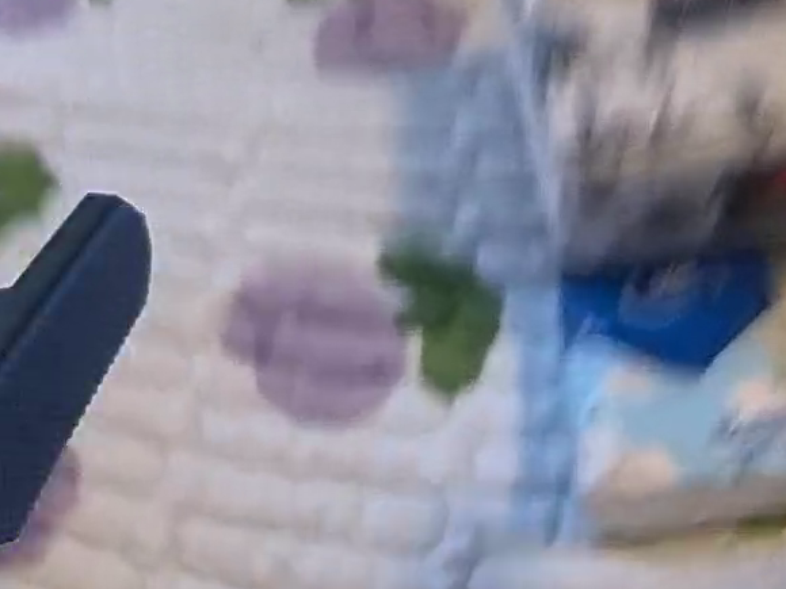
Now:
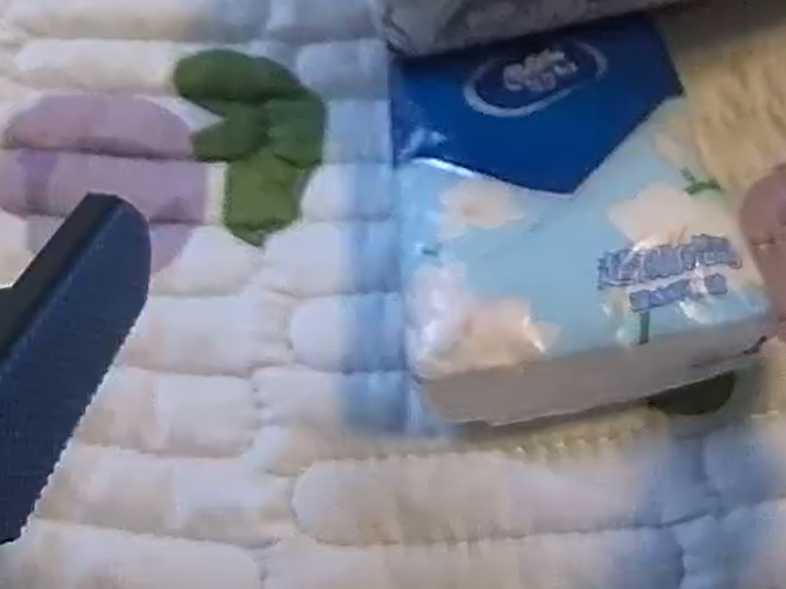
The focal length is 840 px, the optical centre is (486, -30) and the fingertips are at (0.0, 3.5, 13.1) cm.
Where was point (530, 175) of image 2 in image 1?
[669, 357]
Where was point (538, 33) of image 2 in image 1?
[681, 254]
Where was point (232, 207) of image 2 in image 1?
[427, 368]
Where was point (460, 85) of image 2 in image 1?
[619, 285]
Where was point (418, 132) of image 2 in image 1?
[588, 318]
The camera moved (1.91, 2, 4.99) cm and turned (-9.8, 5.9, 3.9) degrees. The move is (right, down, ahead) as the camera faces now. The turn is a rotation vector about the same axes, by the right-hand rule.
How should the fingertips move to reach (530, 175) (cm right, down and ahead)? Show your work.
Match in image 1: (669, 357)
Lens distortion: too large to triangulate
Depth: about 12.6 cm
Right of the camera = (x - centre x) * depth / focal length = (530 - 486) * 12.6 / 840 = 0.7 cm
Down from the camera = (y - centre y) * depth / focal length = (175 - (-30)) * 12.6 / 840 = 3.1 cm
Offset = (right, down, depth) - fingertips = (0.7, 3.1, 12.6) - (0.0, 3.5, 13.1) = (0.7, -0.4, -0.5) cm
Between the fingers? yes
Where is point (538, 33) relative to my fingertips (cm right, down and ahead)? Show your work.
Match in image 1: (681, 254)
Lens distortion: too large to triangulate
Depth: about 15.3 cm
Right of the camera = (x - centre x) * depth / focal length = (538 - 486) * 15.3 / 840 = 0.9 cm
Down from the camera = (y - centre y) * depth / focal length = (33 - (-30)) * 15.3 / 840 = 1.1 cm
Offset = (right, down, depth) - fingertips = (0.9, 1.1, 15.3) - (0.0, 3.5, 13.1) = (0.9, -2.4, 2.2) cm
Between the fingers? no
